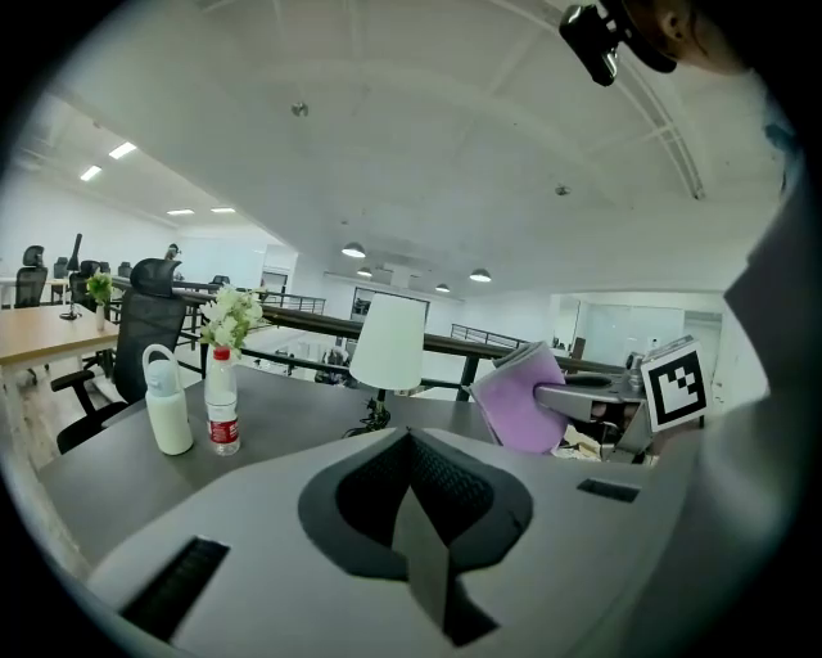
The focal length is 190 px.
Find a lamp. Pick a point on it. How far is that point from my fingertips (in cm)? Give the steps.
Where the fingertips would meet: at (424, 418), depth ≈ 11.0 cm
Lamp: at (389, 343), depth ≈ 35.5 cm
Forward = object depth - fingertip depth = 35.5 - 11.0 = 24.5 cm
Right of the fingertips ≈ -4.7 cm
Down from the fingertips ≈ -2.7 cm
Total distance = √(forward² + right² + down²) = √(24.5² + (-4.7)² + (-2.7)²) = 25.1 cm
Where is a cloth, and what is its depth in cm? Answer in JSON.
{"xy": [519, 399], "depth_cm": 22.2}
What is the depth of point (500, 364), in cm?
25.2
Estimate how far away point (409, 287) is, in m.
7.611
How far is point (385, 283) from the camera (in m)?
7.664
